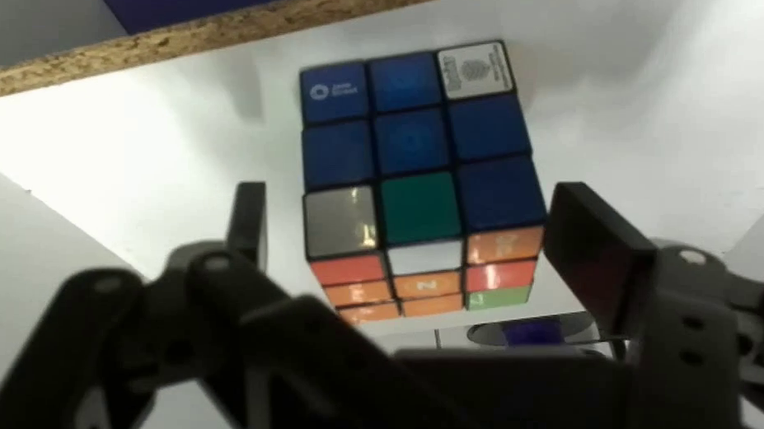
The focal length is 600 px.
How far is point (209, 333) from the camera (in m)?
0.11
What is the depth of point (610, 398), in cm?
8.2
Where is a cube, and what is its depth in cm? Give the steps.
Pixel: (412, 141)
Endpoints: (377, 147), (446, 138)
Size in the image = √((446 - 377)² + (147 - 138)²) = 70 px
Actual size ≈ 1.8 cm
Distance = focal length · actual size / size in the image = 600 · 1.8 / 70 = 15.4 cm
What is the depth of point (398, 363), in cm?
8.3
